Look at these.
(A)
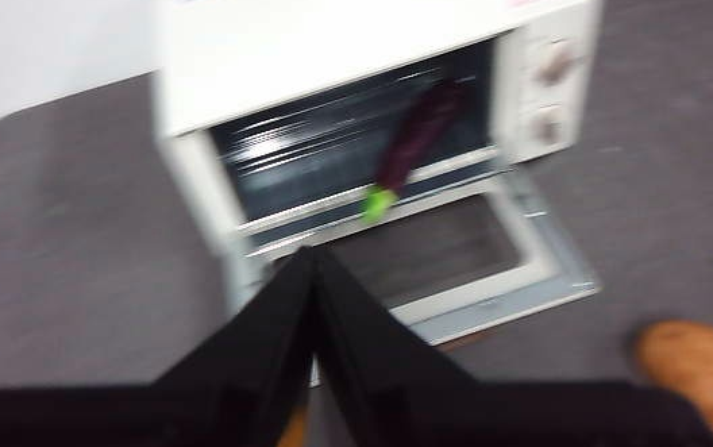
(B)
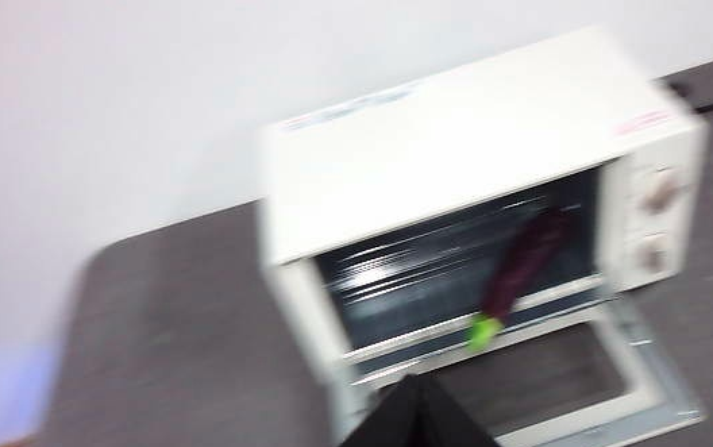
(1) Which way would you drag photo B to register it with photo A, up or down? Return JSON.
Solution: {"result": "up"}
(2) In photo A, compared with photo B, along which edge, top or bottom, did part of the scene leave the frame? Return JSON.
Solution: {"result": "top"}
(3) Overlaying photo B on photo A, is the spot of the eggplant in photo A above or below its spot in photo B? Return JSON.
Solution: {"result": "above"}
